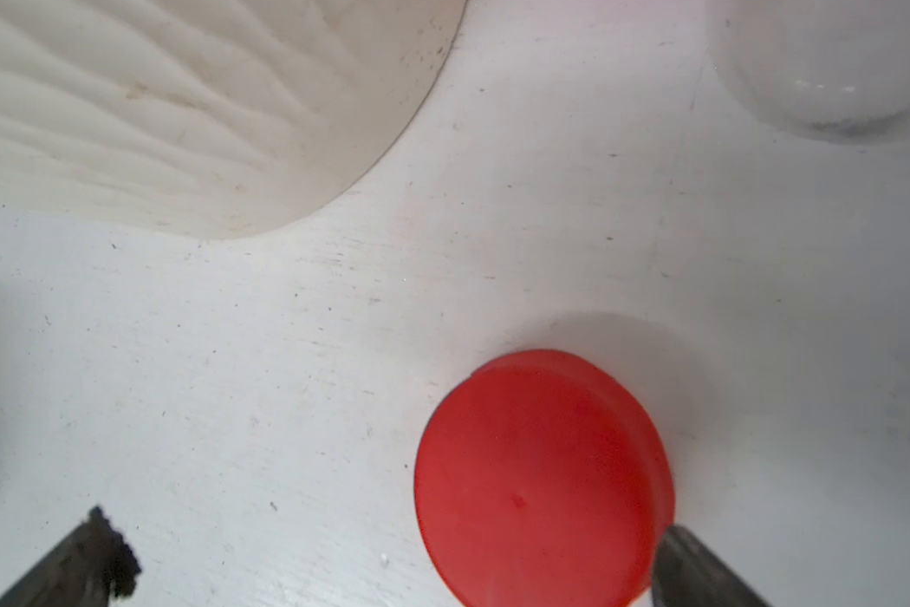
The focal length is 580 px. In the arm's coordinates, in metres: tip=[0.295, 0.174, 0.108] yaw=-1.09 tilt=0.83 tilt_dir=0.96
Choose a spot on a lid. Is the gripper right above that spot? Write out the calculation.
Lid: at (538, 494)
Where the gripper would land: (498, 492)
Error right in the picture ≈ 0.010 m
Error up in the picture ≈ 0.000 m
Picture right, in the arm's axes = (cos(yaw), sin(yaw)) = (cos(-1.09), sin(-1.09)) = (0.462, -0.887)
Picture up, in the arm's axes = (-sin(yaw), cos(yaw)) = (0.887, 0.462)
Move = error right * picture right + error up * picture up = 0.010 * (0.462, -0.887) + 0.000 * (0.887, 0.462) = (0.005, -0.009) m
Target = tip + move = (0.295, 0.174) + (0.005, -0.009) = (0.300, 0.165) m
Length of the move = sqrt(0.005^2 + (-0.009)^2) = 0.010 m
Lined up (within 0.02 m)? 0.010 < 0.02, so yes
